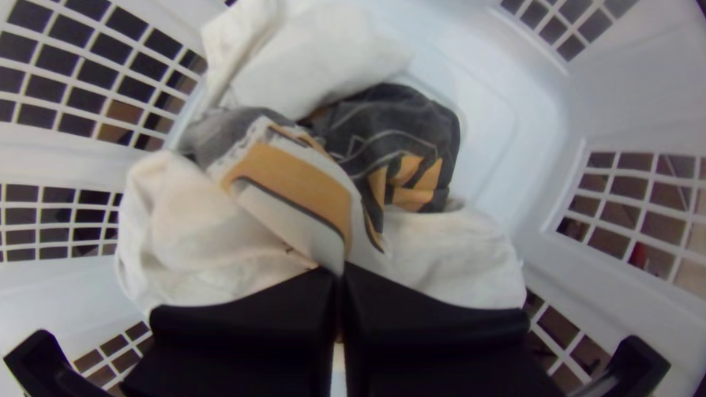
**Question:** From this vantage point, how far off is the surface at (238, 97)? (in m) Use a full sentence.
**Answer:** The camera is separated from the surface at (238, 97) by 0.176m.

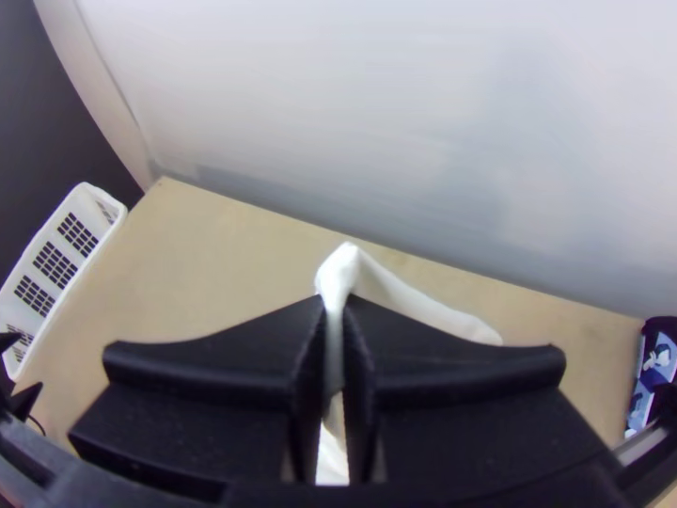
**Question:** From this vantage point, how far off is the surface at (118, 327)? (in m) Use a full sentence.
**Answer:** The camera is separated from the surface at (118, 327) by 0.464m.

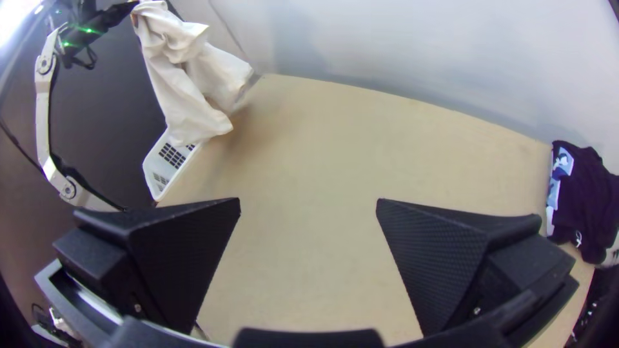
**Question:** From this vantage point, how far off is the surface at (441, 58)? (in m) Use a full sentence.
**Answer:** The camera is separated from the surface at (441, 58) by 0.470m.

